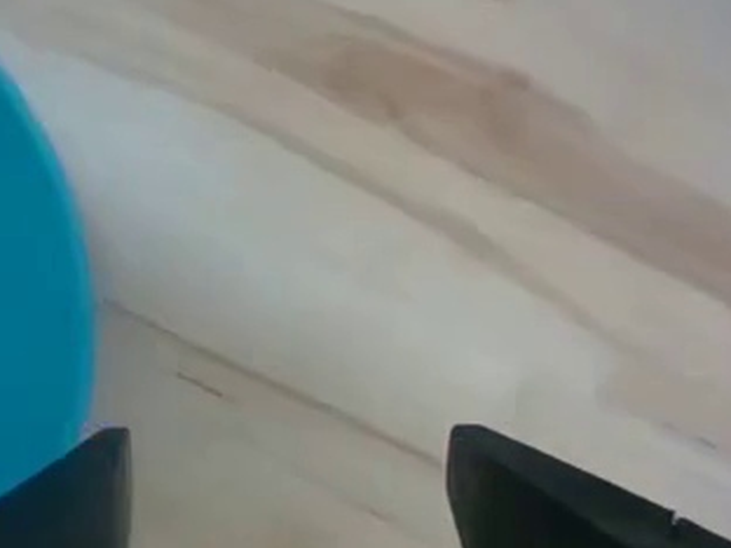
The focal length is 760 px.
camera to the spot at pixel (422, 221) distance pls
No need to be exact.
The camera is 23 centimeters from the spot at pixel (422, 221).
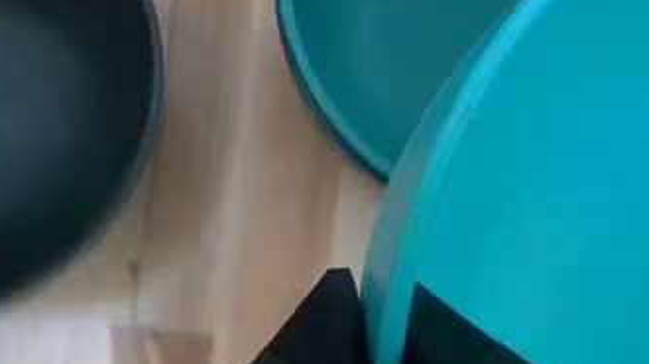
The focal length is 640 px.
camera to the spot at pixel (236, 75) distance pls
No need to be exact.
The camera is 27 centimeters from the spot at pixel (236, 75).
